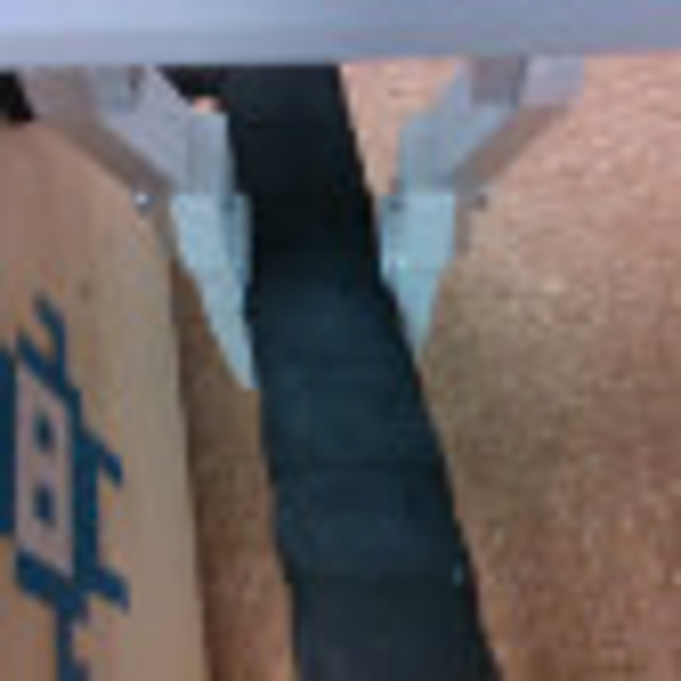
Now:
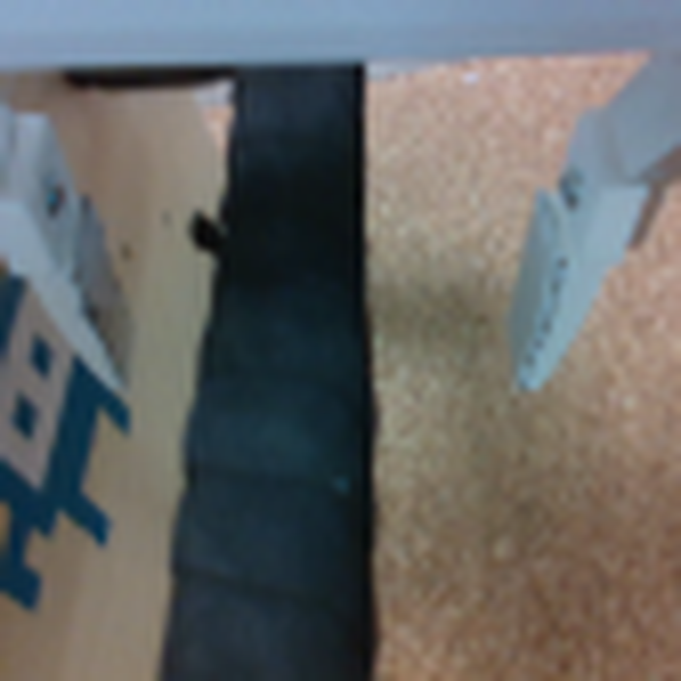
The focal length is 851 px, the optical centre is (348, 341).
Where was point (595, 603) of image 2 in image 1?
out of view
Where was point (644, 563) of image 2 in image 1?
out of view
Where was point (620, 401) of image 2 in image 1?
out of view
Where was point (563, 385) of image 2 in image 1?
out of view
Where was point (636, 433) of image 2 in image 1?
out of view
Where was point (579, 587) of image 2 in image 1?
out of view
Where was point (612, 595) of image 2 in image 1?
out of view
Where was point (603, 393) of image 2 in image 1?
out of view
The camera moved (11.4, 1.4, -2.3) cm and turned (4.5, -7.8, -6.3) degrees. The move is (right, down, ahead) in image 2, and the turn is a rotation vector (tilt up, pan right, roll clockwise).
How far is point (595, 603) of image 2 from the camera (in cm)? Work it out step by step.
Same point in image 1: out of view, so can't triangulate
Estimated depth ≈ 26.0 cm
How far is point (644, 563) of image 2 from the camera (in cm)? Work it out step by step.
Same point in image 1: out of view, so can't triangulate
Estimated depth ≈ 26.4 cm
